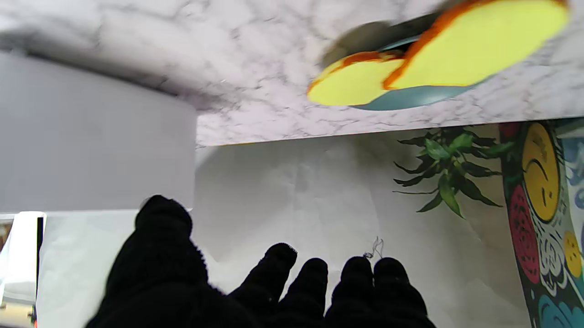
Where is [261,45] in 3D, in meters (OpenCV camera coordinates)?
(-0.026, -0.132, 0.256)

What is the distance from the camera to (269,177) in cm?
79.1

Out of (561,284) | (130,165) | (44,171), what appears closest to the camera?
(44,171)

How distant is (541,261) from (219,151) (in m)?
0.999

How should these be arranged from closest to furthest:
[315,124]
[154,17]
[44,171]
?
[154,17] → [44,171] → [315,124]

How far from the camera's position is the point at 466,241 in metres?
0.679

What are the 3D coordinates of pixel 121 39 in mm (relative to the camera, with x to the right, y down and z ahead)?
(-160, -130, 239)

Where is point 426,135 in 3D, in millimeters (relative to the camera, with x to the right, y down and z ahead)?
(426, -119, 756)

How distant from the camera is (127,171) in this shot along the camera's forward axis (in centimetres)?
28.8

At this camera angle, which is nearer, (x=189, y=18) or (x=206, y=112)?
(x=189, y=18)

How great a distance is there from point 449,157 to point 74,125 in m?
0.847

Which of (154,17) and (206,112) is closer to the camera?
(154,17)

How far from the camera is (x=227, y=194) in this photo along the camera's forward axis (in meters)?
0.819

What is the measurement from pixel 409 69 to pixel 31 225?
60.83 inches

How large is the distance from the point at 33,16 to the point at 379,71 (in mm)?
314

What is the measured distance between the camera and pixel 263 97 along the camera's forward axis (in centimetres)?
38.0

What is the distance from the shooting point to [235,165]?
834 mm

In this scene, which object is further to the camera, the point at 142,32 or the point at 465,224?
the point at 465,224

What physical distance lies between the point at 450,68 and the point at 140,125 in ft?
1.143

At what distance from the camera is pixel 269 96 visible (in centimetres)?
38.0

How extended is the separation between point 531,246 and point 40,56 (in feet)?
3.515

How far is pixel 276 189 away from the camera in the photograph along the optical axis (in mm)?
779

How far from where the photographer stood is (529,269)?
663 mm
